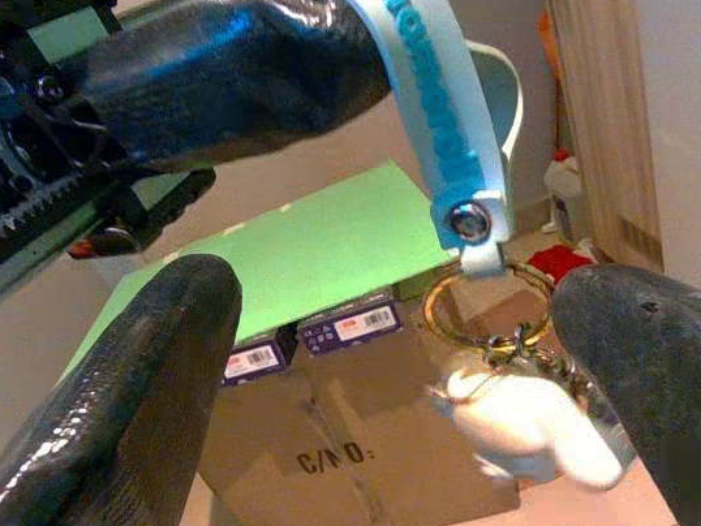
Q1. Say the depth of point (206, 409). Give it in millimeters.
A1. The depth is 85 millimeters.

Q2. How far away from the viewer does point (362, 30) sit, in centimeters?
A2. Its depth is about 8.3 centimeters.

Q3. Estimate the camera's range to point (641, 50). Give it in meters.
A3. 0.577 meters, roughly.

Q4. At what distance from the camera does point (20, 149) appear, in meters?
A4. Somewhere near 0.111 meters.

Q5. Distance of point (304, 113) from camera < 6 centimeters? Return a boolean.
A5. false

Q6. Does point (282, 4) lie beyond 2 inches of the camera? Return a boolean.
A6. true

